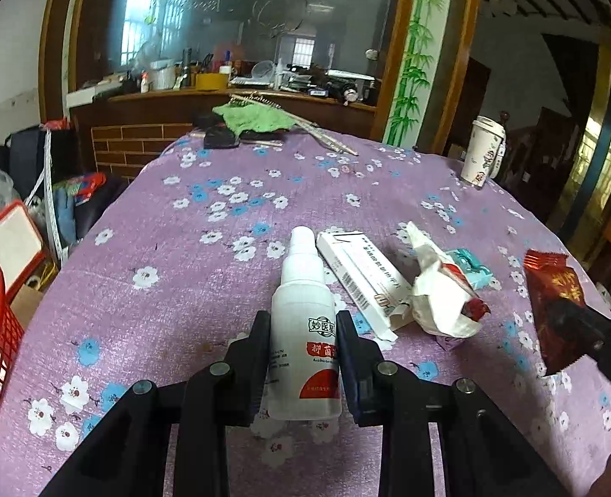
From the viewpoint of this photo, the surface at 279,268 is 22.8 centimeters away.
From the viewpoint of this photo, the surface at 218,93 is 65.1 centimeters away.
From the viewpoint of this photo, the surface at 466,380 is 6.5 centimeters away.
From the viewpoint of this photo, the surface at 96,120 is 67.6 centimeters away.
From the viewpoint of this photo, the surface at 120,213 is 24.7 centimeters away.
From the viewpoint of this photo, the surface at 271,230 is 26.9 centimeters away.
